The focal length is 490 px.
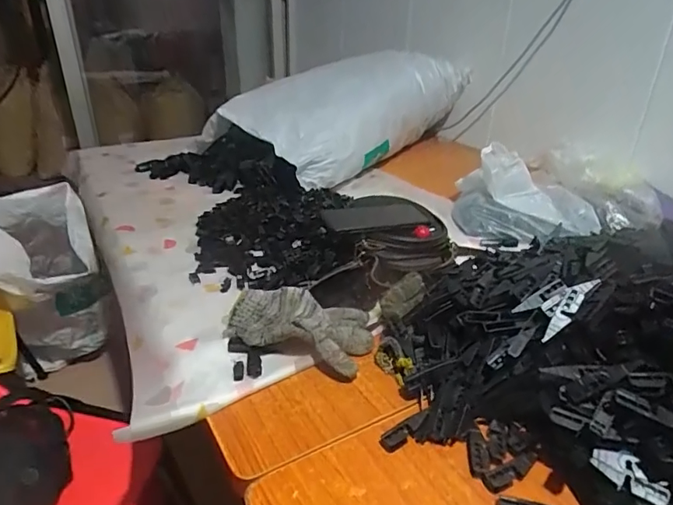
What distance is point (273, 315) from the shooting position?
60.5cm

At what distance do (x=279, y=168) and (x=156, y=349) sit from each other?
1.626 ft

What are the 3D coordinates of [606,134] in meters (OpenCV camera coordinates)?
(0.716, -0.314, 1.299)

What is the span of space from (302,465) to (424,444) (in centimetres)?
12.1

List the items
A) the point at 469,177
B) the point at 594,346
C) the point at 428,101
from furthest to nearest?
the point at 428,101
the point at 469,177
the point at 594,346

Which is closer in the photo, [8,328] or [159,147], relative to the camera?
[8,328]

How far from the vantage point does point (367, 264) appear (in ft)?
2.331

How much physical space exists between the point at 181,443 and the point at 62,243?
749 millimetres

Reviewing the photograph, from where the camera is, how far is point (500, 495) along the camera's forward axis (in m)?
0.432

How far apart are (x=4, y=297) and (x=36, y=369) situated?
1.011 ft

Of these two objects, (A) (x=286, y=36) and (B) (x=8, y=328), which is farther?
(A) (x=286, y=36)

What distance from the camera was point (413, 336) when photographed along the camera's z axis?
587 millimetres

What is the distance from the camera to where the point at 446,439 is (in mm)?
481

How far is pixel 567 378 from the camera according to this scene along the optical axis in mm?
455

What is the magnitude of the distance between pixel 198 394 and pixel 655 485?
0.418 m

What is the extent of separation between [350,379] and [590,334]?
0.252 m

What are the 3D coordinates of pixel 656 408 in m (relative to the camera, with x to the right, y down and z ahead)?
(0.261, 0.128, 0.401)

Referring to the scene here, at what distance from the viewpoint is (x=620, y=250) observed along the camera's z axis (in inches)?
21.20

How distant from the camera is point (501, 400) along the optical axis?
19.54 inches

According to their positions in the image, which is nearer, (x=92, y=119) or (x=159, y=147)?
(x=159, y=147)

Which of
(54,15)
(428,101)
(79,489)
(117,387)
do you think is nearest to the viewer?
(79,489)

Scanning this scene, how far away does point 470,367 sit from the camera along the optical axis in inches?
20.54

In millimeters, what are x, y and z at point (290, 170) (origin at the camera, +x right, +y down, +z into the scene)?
(-92, -163, 978)
